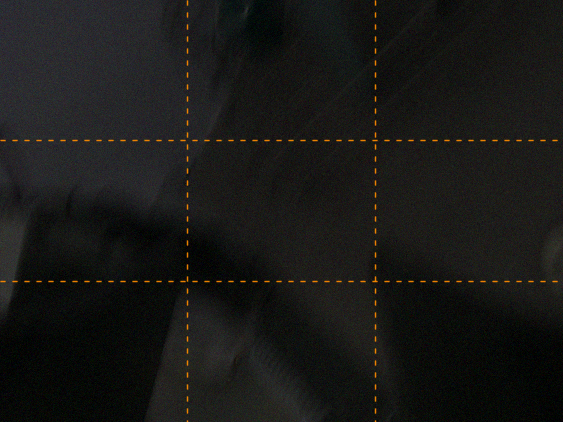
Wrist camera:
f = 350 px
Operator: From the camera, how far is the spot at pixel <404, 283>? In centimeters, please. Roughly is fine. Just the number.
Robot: 11
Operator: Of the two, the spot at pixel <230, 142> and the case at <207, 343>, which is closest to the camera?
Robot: case at <207, 343>
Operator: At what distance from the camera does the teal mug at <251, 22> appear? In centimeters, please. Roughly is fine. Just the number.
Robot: 53
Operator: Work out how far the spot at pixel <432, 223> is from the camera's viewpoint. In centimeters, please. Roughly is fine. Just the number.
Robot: 42
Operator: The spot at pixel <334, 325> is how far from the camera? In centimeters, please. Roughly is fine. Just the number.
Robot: 47
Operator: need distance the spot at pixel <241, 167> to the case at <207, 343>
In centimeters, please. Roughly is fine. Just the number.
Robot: 52
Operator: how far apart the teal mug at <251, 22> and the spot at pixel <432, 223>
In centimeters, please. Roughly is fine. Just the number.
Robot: 40
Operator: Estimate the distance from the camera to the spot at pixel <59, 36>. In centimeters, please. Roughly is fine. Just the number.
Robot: 54
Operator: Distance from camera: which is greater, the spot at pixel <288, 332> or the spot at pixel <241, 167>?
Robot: spot at pixel <241, 167>
